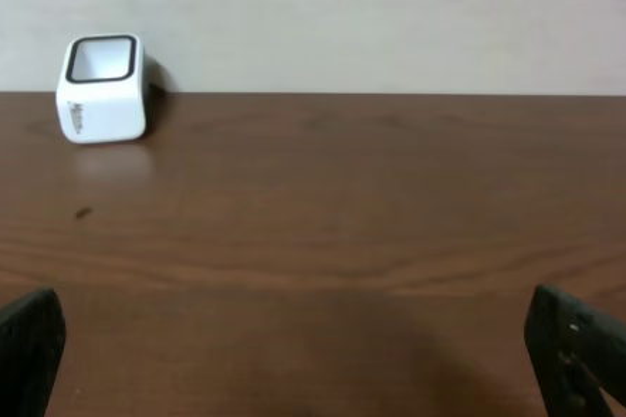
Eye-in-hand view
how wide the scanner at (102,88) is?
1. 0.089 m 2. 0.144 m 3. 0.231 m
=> 1
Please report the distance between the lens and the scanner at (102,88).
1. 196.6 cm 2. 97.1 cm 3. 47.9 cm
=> 3
